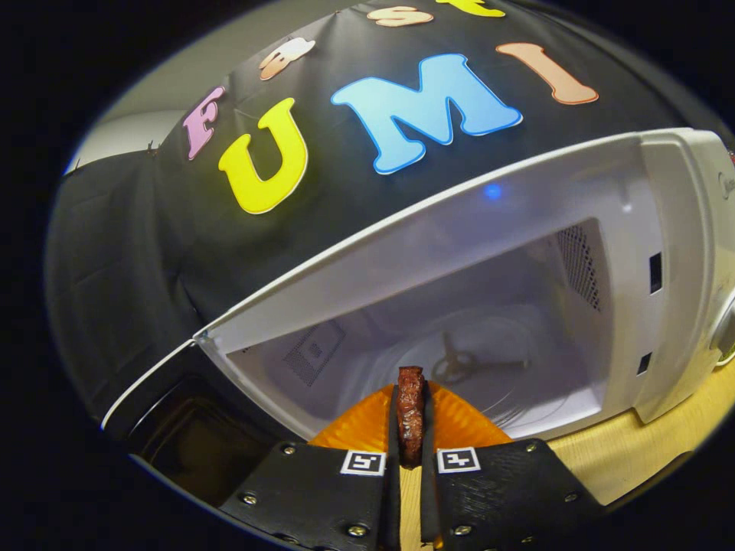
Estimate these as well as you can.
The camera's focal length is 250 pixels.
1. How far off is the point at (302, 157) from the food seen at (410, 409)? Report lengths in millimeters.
602 mm
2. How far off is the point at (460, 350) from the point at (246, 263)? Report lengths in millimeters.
619 mm
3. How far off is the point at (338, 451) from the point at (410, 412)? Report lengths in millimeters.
41 mm
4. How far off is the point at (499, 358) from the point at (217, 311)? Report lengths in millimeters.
848 mm
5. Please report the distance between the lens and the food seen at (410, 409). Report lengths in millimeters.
94 mm
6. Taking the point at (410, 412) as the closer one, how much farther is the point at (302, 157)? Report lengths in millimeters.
427 mm
